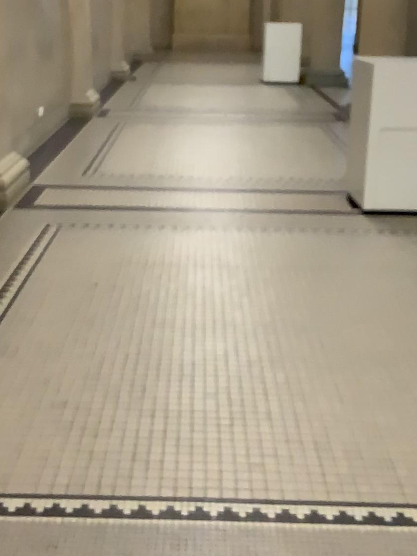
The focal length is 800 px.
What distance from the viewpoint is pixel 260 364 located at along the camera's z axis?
10.3ft

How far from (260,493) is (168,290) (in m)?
1.63

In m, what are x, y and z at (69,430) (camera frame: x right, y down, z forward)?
(-0.45, 0.49, 2.64)

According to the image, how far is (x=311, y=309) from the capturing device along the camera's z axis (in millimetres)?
3680

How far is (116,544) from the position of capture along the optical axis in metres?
2.13

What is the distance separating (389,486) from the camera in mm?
2398

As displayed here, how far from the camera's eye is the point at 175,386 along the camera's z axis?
2.95m

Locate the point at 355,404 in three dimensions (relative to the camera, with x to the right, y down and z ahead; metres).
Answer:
(0.52, 0.44, 2.85)

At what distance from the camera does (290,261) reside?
4.30 m

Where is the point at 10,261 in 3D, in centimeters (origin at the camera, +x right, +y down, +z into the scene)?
(-105, -9, 419)

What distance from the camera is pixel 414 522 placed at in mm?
2247

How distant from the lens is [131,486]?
237cm

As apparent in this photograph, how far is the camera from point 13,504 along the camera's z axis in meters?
2.27
